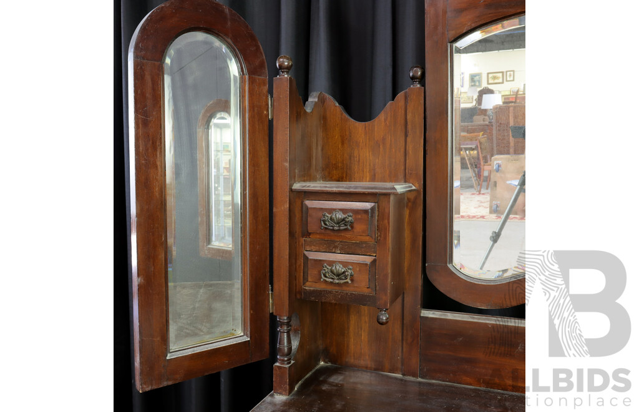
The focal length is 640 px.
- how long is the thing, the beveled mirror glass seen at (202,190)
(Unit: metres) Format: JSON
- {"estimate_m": 0.536}
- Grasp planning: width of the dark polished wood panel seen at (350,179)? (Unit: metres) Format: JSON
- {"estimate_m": 0.268}
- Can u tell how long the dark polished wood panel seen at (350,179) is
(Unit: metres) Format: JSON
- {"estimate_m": 0.505}
